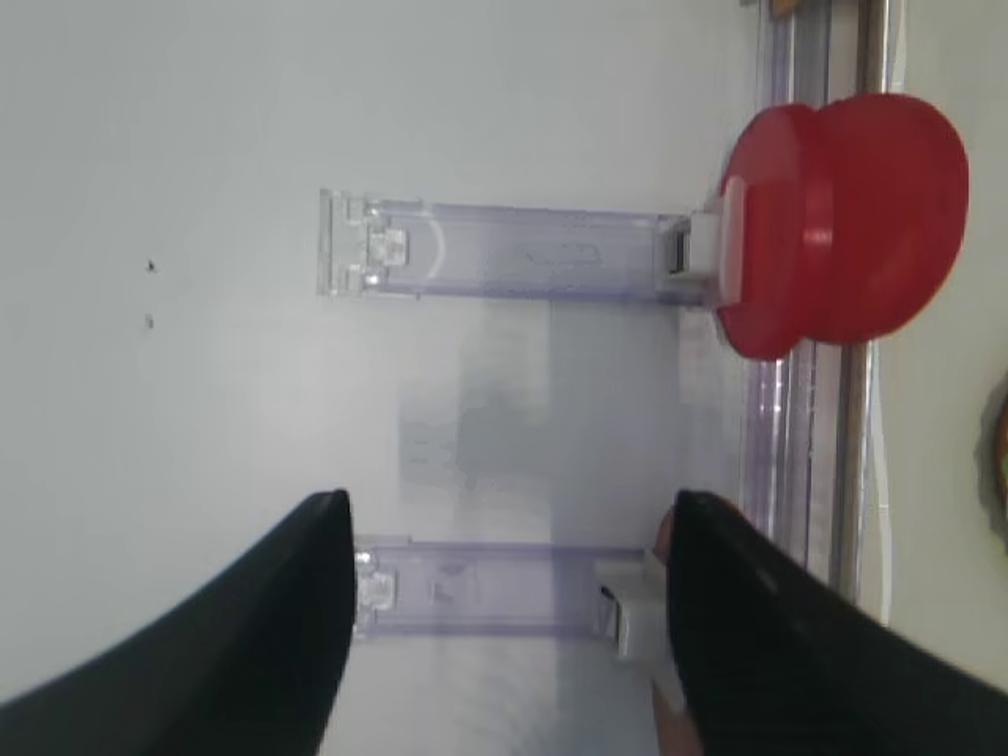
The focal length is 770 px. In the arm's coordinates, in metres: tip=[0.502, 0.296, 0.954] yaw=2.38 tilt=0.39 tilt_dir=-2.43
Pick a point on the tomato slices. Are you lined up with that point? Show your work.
Tomato slices: at (843, 221)
Spot straight below the gripper: (486, 422)
Gap right in the picture ≈ 0.111 m
Gap up in the picture ≈ 0.067 m
Picture right, in the arm's axes = (cos(yaw), sin(yaw)) = (cos(2.38), sin(2.38)) = (-0.724, 0.690)
Picture up, in the arm's axes = (-sin(yaw), cos(yaw)) = (-0.690, -0.724)
Move = gap right × picture right + gap up × picture up = 0.111 × (-0.724, 0.690) + 0.067 × (-0.690, -0.724) = (-0.127, 0.028) m
Target = tip + move = (0.502, 0.296) + (-0.127, 0.028) = (0.375, 0.324) m
Distance to move = √((-0.127)² + 0.028²) = 0.130 m
Lined up (within 0.02 m)? 0.130 ≥ 0.02, so no
